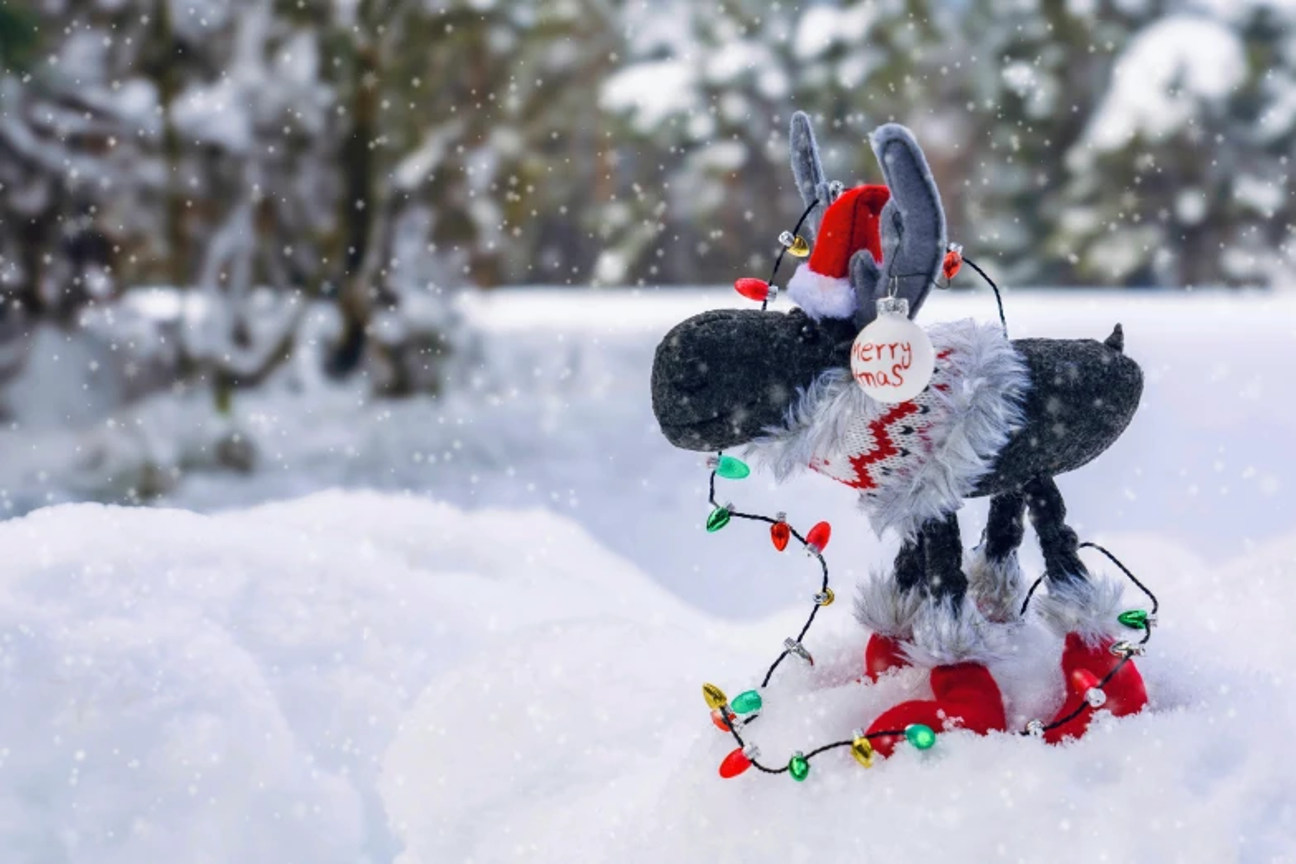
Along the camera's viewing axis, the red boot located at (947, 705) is 27.1 in out.
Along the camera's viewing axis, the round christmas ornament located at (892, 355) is 25.5 in out.
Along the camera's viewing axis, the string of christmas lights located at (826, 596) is 28.3 in out.
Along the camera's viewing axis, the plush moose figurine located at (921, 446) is 26.9 in out.
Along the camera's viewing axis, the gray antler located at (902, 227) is 26.1 in out.
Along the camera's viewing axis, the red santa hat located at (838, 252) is 27.4 in out.
